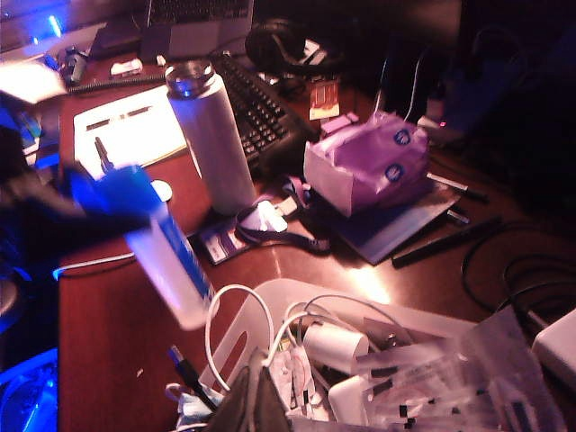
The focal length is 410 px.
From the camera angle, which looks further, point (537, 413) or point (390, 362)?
point (390, 362)

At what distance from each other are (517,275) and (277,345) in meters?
0.262

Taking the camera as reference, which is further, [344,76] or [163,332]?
[344,76]

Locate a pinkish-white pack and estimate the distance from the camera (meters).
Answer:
[369,172], 0.485 meters

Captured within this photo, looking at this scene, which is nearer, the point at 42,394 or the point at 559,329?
the point at 559,329

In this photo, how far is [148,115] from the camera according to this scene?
32.28 inches

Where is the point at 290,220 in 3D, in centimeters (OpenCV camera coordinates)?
(-0.4, 0.8, 53.2)

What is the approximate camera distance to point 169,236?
1.031 ft

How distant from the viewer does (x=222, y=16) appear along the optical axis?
102.0 cm

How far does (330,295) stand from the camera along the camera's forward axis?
339 millimetres

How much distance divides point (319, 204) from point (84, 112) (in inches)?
25.27

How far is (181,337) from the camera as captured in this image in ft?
1.425

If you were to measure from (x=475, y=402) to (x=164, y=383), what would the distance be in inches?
10.95

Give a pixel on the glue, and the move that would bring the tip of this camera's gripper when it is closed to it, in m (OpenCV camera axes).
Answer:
[166, 261], offset (-0.090, -0.001, 0.225)

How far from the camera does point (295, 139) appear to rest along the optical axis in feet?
1.953

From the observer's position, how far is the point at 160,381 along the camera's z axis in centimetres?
40.2

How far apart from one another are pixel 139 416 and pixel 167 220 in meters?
0.199

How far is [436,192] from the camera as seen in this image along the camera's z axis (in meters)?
0.516

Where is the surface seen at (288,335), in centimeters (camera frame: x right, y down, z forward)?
(-0.4, 10.1, 34.3)
